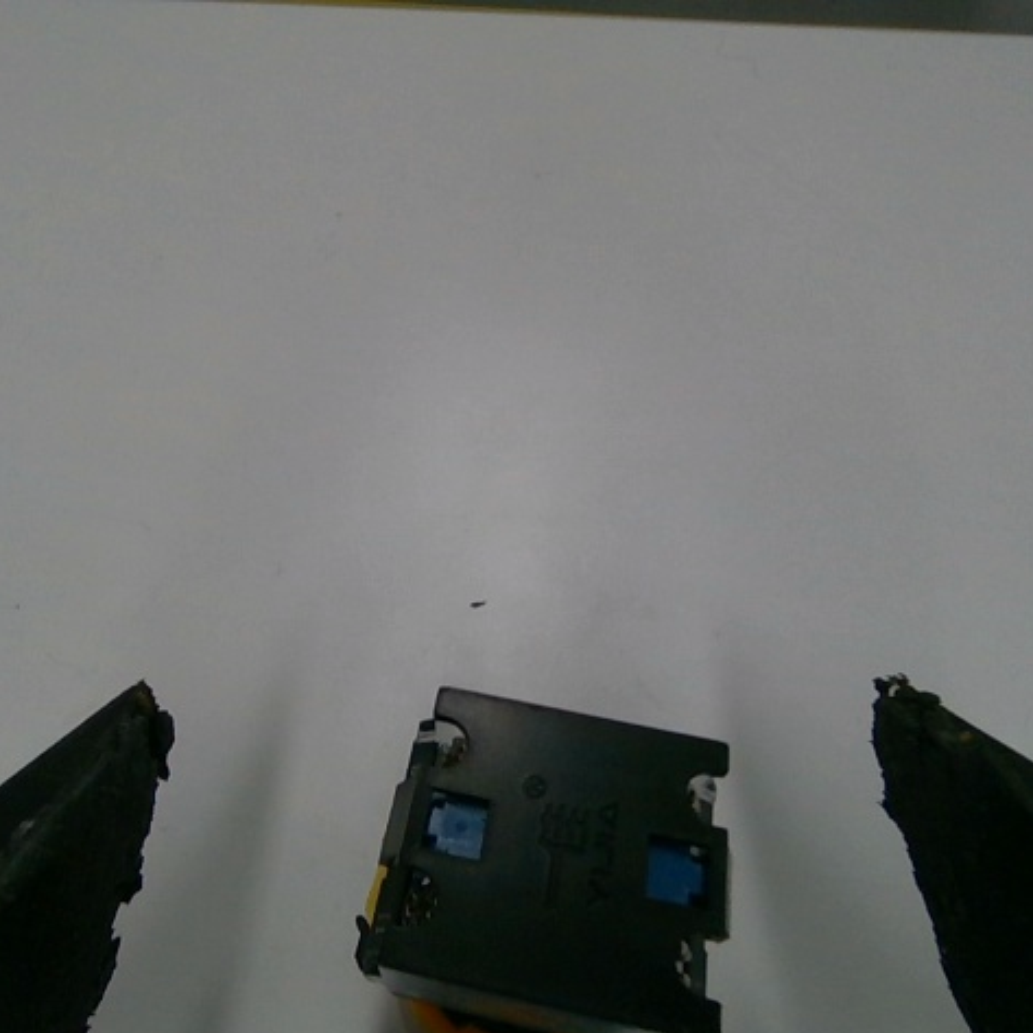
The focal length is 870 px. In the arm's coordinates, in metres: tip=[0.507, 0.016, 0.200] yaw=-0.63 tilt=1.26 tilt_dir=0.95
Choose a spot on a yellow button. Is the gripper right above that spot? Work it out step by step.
Yellow button: pixel (551, 863)
Going straight down, the gripper lands at: (506, 720)
Offset right in the image ≈ 0.004 m
Offset up in the image ≈ -0.018 m
Image right, in the arm's axes = (cos(yaw), sin(yaw)) = (cos(-0.63), sin(-0.63)) = (0.808, -0.589)
Image up, in the arm's axes = (-sin(yaw), cos(yaw)) = (0.589, 0.808)
Move = offset right · image right + offset up · image up = 0.004 · (0.808, -0.589) + (-0.018) · (0.589, 0.808) = (-0.007, -0.017) m
Goal = tip + move = (0.507, 0.016) + (-0.007, -0.017) = (0.500, -0.001) m
Distance to move = √((-0.007)² + (-0.017)²) = 0.018 m
Lined up (within 0.02 m)? 0.018 < 0.02, so yes
